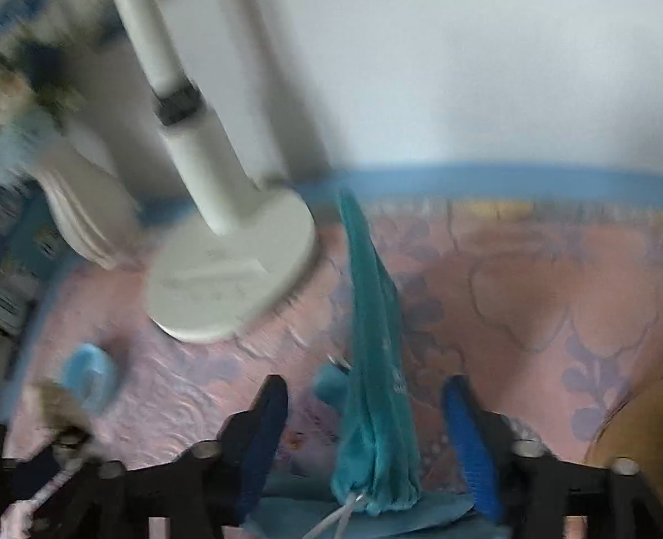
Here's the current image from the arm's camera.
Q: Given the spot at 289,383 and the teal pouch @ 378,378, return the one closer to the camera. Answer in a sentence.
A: Measured from the camera, the closer of the spot at 289,383 and the teal pouch @ 378,378 is the teal pouch @ 378,378.
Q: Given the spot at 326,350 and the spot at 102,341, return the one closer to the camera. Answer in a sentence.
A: Measured from the camera, the closer of the spot at 326,350 and the spot at 102,341 is the spot at 326,350.
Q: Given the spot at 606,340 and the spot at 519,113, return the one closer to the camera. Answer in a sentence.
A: Measured from the camera, the closer of the spot at 606,340 and the spot at 519,113 is the spot at 606,340.
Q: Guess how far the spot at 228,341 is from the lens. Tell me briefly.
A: The depth of the spot at 228,341 is 0.228 meters.
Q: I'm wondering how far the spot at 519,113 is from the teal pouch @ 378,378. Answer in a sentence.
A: Measured in 3D, the distance from the teal pouch @ 378,378 to the spot at 519,113 is 0.244 meters.
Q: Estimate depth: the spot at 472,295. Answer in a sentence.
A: The distance from the camera to the spot at 472,295 is 0.200 meters.
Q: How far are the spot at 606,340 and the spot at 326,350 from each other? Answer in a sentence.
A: distance from the spot at 606,340 to the spot at 326,350 is roughly 0.177 meters
